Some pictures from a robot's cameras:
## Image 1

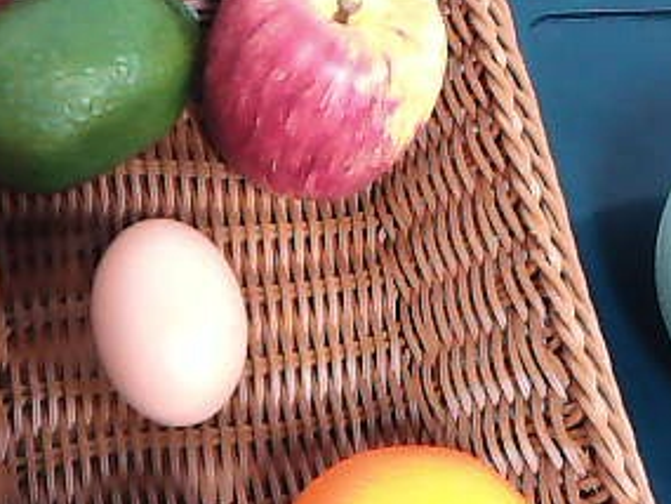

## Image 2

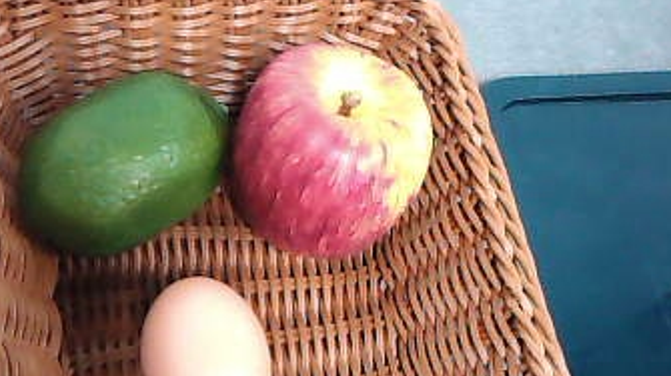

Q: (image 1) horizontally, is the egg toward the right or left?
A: left
